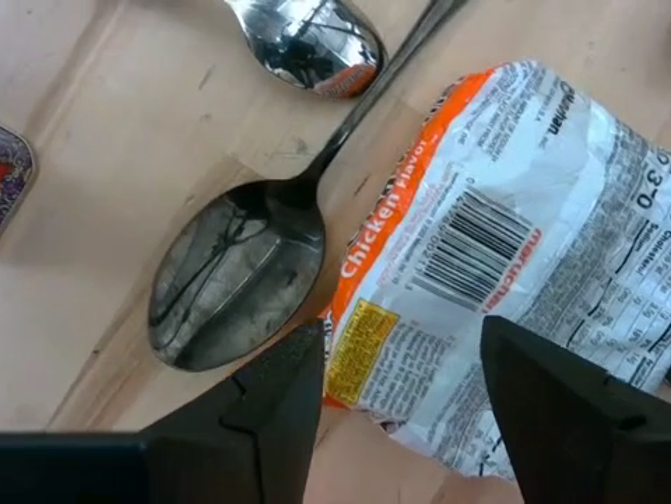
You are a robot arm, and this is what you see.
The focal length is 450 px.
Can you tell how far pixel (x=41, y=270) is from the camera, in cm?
Roughly 15.9 cm.
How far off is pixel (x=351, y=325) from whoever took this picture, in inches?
Depth: 4.9 in.
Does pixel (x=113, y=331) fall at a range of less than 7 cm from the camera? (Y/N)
N.
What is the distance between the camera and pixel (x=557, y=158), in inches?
Close to 4.7 in.
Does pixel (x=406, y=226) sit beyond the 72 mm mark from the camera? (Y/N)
Y.
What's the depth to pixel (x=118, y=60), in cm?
Looks like 15.7 cm.
